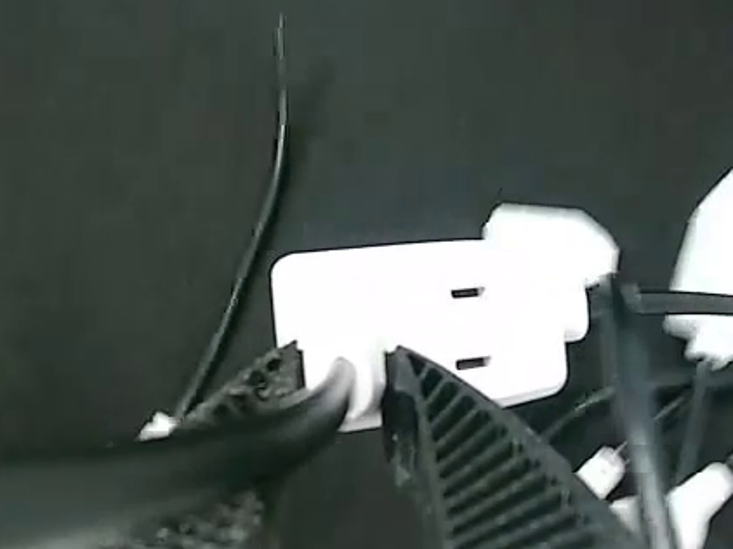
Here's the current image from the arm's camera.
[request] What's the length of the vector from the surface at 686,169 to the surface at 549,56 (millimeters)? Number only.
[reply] 63
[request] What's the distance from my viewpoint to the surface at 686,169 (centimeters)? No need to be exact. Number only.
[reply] 27
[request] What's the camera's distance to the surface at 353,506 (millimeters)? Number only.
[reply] 223
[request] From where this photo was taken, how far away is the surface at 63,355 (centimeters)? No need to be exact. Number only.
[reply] 24
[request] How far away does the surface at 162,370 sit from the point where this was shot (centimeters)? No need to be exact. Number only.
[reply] 24
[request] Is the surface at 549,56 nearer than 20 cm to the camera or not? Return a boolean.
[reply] false
